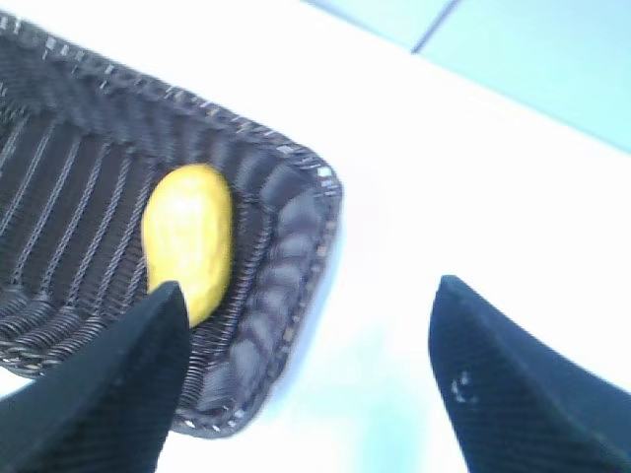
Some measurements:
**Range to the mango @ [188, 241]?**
0.358 m

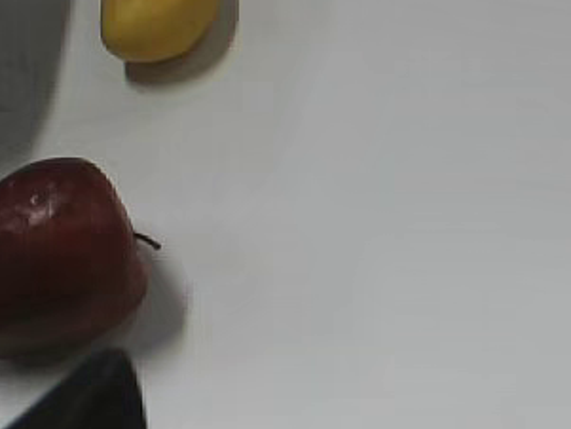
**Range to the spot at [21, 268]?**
0.344 m

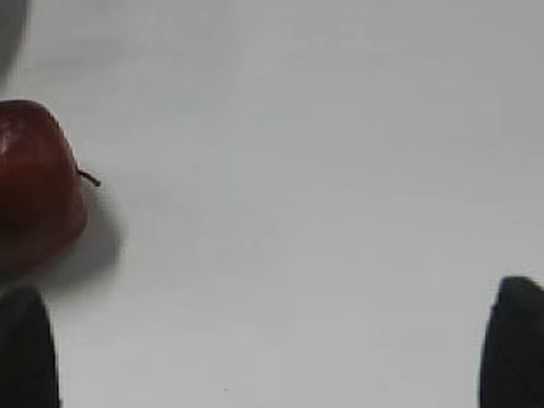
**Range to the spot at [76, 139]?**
0.425 m

